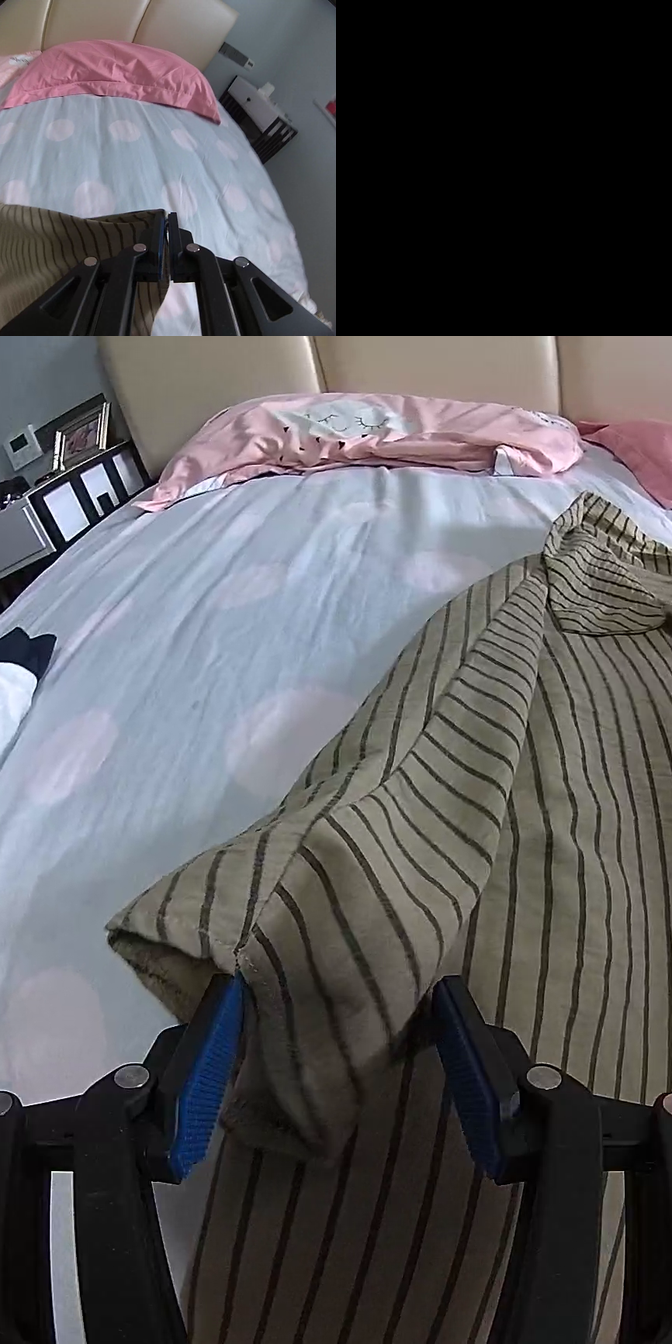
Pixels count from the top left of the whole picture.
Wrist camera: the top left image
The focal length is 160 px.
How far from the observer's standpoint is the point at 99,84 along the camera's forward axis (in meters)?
0.333

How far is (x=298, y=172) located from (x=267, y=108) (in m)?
0.449

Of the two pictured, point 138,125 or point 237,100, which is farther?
point 237,100

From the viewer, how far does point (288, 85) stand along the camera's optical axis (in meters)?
0.700

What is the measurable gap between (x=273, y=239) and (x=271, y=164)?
2.648 ft

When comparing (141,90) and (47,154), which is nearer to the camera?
(47,154)

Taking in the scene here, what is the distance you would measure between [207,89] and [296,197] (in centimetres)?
85.2

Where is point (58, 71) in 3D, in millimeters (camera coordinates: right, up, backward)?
(-272, 246, -272)

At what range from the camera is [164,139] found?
1.103 ft

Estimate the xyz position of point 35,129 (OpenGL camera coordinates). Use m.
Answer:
(-0.270, 0.083, -0.231)

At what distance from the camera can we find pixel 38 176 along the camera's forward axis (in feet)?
0.618

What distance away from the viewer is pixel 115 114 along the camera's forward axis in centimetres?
33.5

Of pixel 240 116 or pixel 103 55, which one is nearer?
pixel 103 55

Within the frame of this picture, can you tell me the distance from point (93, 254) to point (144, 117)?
30.7 centimetres

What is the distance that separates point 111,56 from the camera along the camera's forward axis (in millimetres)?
306

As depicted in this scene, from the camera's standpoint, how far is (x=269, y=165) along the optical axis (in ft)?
3.032

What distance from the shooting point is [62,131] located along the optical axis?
0.835 feet
